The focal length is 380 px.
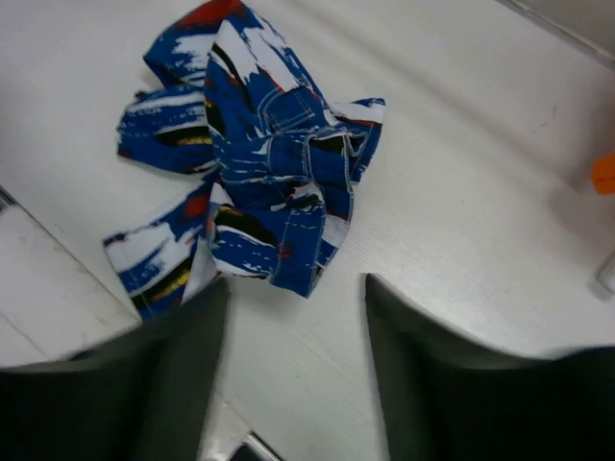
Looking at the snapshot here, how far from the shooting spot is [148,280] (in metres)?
0.45

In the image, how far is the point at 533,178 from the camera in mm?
498

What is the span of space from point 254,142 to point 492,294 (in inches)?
12.94

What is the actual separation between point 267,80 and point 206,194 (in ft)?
0.52

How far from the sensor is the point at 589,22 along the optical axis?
573 mm

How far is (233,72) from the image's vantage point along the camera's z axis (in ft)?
1.31

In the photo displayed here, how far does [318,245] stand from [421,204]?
0.580 feet

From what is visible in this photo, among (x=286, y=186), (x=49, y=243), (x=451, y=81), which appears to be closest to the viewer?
(x=286, y=186)

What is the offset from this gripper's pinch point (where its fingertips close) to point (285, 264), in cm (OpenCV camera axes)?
(-1.7, 1.0, 20.4)

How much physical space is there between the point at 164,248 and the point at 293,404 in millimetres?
237

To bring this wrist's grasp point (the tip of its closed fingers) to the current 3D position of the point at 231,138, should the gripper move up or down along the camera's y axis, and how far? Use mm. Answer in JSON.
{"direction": "up", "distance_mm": 112}

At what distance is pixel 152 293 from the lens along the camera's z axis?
1.456 feet

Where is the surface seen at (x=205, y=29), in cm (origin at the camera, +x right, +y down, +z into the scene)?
(-12.4, -24.4, 44.9)

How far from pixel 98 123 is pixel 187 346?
516 millimetres

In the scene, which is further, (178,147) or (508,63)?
(508,63)

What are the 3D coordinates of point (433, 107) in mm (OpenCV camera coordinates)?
(173, -176, 526)

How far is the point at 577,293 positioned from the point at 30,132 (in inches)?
28.79

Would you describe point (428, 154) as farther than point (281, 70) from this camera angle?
Yes

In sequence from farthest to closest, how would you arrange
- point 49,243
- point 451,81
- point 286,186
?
1. point 451,81
2. point 49,243
3. point 286,186

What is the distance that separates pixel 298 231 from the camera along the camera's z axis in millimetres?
378

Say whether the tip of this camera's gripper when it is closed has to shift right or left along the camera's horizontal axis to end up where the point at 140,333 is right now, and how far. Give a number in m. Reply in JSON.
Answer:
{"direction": "left", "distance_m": 0.034}

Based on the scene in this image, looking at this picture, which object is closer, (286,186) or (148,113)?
(286,186)

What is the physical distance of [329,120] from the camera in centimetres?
46.8

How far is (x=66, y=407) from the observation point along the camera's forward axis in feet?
0.17

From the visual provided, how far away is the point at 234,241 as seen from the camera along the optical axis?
35.2 cm

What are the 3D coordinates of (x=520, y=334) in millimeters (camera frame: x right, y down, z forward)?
(247, 119, 441)

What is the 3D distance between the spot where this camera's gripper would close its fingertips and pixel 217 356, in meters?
0.04
